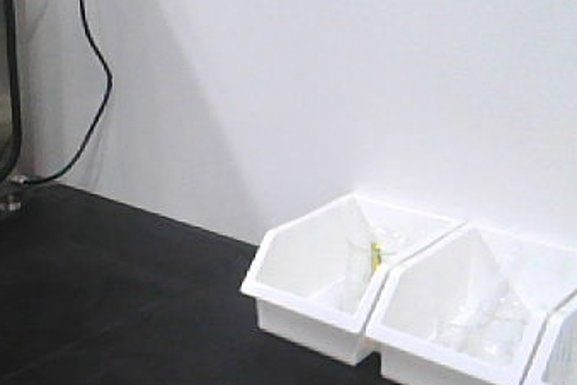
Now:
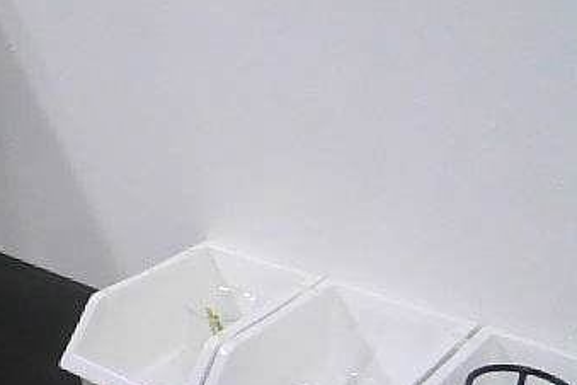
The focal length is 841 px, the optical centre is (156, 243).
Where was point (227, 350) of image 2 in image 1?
[397, 273]
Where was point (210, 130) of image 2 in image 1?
[362, 94]
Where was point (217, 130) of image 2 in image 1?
[368, 94]
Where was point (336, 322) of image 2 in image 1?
[477, 259]
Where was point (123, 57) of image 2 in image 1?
[281, 32]
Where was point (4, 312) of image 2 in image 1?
[164, 257]
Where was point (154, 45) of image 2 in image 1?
[312, 21]
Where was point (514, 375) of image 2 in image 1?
out of view
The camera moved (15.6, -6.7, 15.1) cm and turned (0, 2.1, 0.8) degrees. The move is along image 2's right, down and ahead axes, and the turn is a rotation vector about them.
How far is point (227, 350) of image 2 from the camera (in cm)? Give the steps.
Match in image 1: (397, 273)
Lens distortion: small
With the camera's turn undone = (397, 273) rotated by (0, -2.1, -0.8) degrees = (364, 270)
Parallax in x = 364 - 227 = 137 px
Pixels from centre = 364 - 156 = 208 px
Depth = (focal length * move right - pixels from centre * move ahead) / parallax = (841 * 15.6 - 208 * 15.1) / 137 = (13119.6 - 3140.8) / 137 = 9978.8 / 137 = 72.8 cm
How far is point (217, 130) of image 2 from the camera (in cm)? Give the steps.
Match in image 1: (368, 94)
Lens distortion: small
With the camera's turn undone = (368, 94) rotated by (0, -2.1, -0.8) degrees = (333, 93)
Parallax in x = 333 - 217 = 116 px
Pixels from centre = 333 - 156 = 177 px
Depth = (focal length * move right - pixels from centre * move ahead) / parallax = (841 * 15.6 - 177 * 15.1) / 116 = (13119.6 - 2672.7) / 116 = 10446.9 / 116 = 90.1 cm
